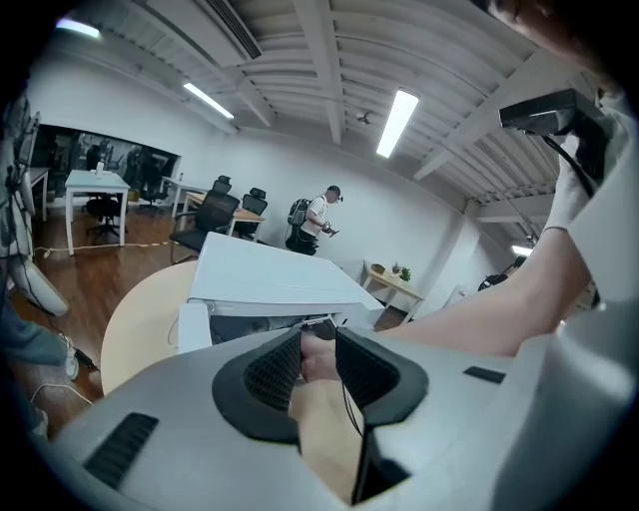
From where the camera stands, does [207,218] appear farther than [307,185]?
No

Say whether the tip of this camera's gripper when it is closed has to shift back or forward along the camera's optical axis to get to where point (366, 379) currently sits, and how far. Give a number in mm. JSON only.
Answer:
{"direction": "back", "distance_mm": 37}

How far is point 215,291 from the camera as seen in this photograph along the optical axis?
0.180 meters

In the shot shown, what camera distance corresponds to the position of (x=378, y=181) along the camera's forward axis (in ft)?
8.605

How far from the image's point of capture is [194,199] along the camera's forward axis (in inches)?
69.88

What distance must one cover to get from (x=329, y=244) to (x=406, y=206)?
1691 mm

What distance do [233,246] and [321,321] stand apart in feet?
0.906

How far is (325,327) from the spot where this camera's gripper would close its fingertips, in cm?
23.0

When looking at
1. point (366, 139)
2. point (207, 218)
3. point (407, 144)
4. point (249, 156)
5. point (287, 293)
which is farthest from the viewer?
point (249, 156)

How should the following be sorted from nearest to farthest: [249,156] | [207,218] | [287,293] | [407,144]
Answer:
[287,293] < [207,218] < [407,144] < [249,156]

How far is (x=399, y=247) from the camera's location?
2.771 metres

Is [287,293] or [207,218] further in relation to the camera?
[207,218]

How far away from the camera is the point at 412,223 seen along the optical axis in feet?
8.682

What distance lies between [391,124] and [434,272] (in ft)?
8.910

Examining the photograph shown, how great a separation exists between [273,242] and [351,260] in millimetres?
1732

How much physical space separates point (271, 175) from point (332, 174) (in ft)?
4.352

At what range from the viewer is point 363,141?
2.473 meters

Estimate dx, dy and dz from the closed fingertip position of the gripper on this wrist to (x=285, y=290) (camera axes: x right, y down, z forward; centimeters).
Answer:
(-7.3, 1.3, 15.8)

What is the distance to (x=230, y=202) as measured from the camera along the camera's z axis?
63.00 inches

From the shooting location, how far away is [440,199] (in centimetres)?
242.6

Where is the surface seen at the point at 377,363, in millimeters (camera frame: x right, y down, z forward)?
(30, 57, 66)

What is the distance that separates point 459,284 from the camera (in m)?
2.349

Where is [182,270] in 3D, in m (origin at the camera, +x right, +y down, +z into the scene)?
(-0.560, 0.066, 0.482)

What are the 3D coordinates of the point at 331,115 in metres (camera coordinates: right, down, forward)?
(0.168, -2.110, 1.796)

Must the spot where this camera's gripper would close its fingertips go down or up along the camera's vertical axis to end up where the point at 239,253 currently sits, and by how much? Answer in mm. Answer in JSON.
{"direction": "up", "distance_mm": 57}

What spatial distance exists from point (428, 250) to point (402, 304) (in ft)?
4.178

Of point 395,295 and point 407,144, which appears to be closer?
point 407,144
